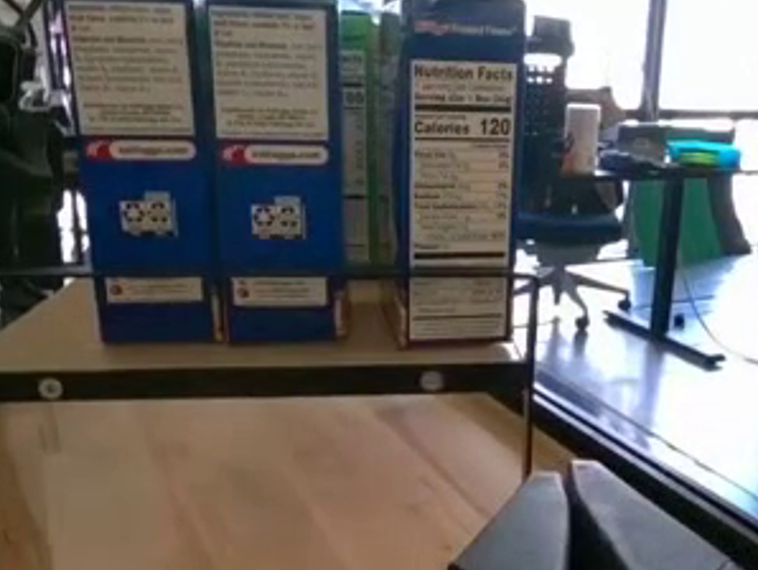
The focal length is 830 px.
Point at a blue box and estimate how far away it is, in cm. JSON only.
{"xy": [275, 24], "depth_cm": 26.7}
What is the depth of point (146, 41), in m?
0.266
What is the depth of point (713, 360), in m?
3.257
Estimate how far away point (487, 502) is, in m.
0.494
